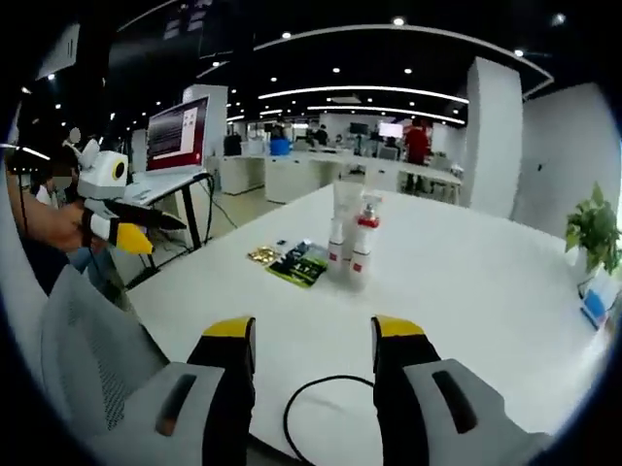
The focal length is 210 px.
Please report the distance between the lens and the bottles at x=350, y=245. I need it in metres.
about 0.374 metres
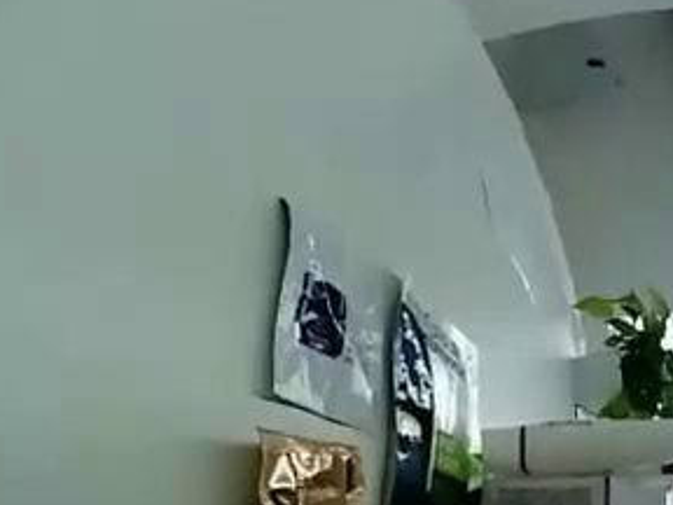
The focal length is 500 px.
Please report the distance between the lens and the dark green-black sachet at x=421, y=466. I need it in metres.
about 0.184 metres
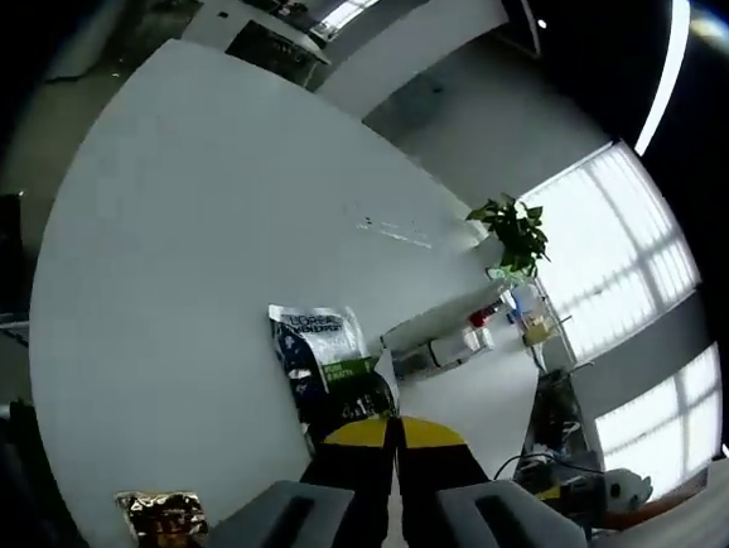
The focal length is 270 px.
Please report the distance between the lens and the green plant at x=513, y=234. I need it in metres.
about 0.997 metres
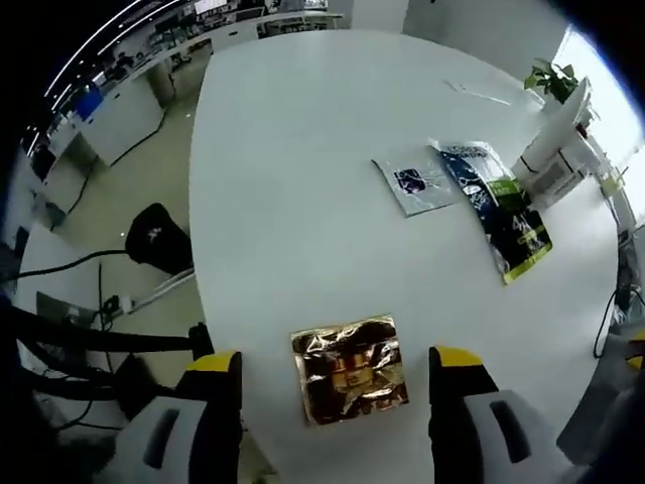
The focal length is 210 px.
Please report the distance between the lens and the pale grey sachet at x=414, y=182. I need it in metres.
about 0.167 metres
